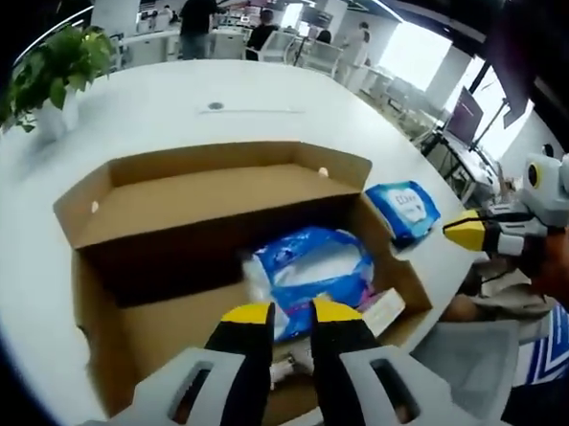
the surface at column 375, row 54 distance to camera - 3233 millimetres
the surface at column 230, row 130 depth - 373 millimetres
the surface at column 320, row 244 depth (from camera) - 197 millimetres
